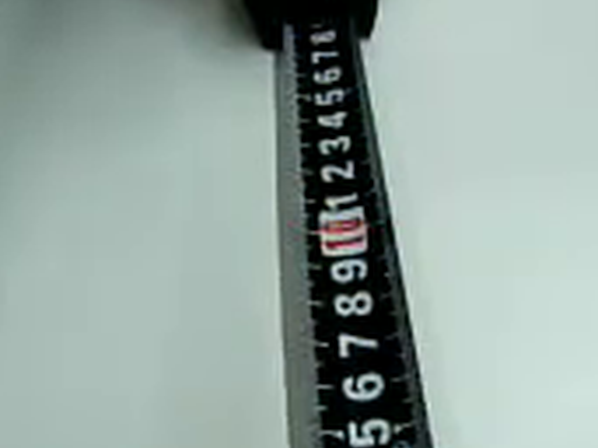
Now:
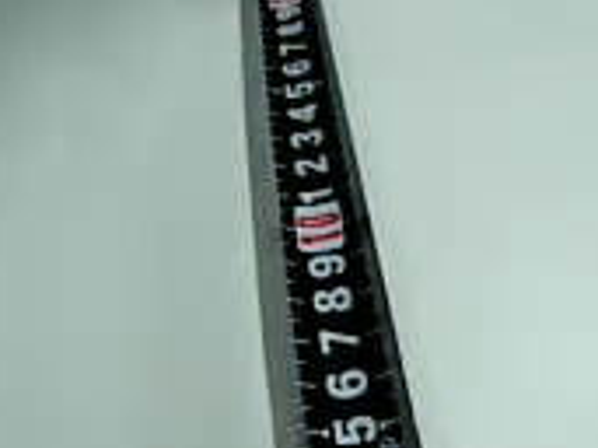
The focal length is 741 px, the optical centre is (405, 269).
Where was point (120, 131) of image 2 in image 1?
[134, 233]
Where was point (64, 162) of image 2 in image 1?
[70, 266]
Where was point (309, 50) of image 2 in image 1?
[352, 153]
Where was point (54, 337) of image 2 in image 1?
out of view
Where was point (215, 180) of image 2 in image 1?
[239, 307]
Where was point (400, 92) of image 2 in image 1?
[454, 210]
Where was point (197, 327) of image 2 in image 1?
out of view
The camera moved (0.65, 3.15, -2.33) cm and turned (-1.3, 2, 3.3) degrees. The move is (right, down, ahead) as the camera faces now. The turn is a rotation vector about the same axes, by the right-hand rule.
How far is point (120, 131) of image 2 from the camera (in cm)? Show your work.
In image 1: (134, 233)
Lens distortion: too large to triangulate
Depth ≈ 20.6 cm
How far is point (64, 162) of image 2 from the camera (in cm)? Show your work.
In image 1: (70, 266)
Lens distortion: too large to triangulate
Depth ≈ 19.9 cm
